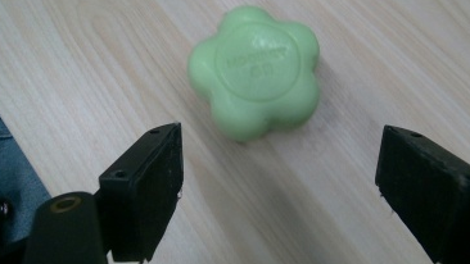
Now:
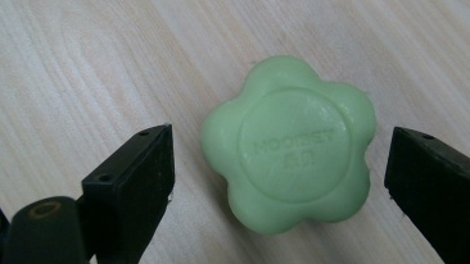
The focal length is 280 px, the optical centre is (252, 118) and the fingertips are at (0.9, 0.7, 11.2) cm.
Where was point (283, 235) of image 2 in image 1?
[261, 158]
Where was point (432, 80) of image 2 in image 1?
[369, 34]
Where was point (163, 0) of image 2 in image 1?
out of view
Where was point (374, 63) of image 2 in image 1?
[322, 24]
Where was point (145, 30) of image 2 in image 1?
[143, 10]
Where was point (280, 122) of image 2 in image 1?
[245, 45]
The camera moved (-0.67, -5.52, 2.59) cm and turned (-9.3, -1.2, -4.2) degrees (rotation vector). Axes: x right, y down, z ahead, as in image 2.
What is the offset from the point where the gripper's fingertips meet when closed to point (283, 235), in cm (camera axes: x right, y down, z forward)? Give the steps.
Same point in image 1: (261, 158)
Lens distortion: small
Corrected for the turn = (261, 158) rotated by (9.3, 1.2, 4.2) degrees = (265, 113)
Shift in y = 113 - 235 = -122 px
Pixels from centre = 113 - 118 = -5 px
Depth = (focal length × move down - pixels from centre × move ahead) / shift = (280 × (-5.52) - (-5) × 2.59) / (-122) = (-1545.6 - (-12.95)) / (-122) = -1532.65 / (-122) = 12.6 cm
Right of the camera = (x - centre x) × depth / focal length = (283 - 252) × 12.6 / 280 = 1.4 cm
Down from the camera = (y - centre y) × depth / focal length = (235 - 118) × 12.6 / 280 = 5.3 cm
From the fingertips = (right, down, depth) - fingertips = (1.4, 5.3, 12.6) - (0.9, 0.7, 11.2) = (0.5, 4.6, 1.4) cm
Between the fingers? no
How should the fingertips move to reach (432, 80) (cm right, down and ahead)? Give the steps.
Same point in image 1: (369, 34)
Lens distortion: small
Corrected for the turn = (369, 34) rotated by (9.3, 1.2, 4.2) degrees = (392, -10)
Shift in y = -10 - 80 = -90 px
Pixels from centre = -10 - 118 = -128 px
Depth = (focal length × move down - pixels from centre × move ahead) / shift = (280 × (-5.52) - (-128) × 2.59) / (-90) = (-1545.6 - (-331.52)) / (-90) = -1214.08 / (-90) = 13.5 cm
Right of the camera = (x - centre x) × depth / focal length = (432 - 252) × 13.5 / 280 = 8.7 cm
Down from the camera = (y - centre y) × depth / focal length = (80 - 118) × 13.5 / 280 = -1.8 cm
From the fingertips = (right, down, depth) - fingertips = (8.7, -1.8, 13.5) - (0.9, 0.7, 11.2) = (7.8, -2.5, 2.3) cm
Between the fingers? no
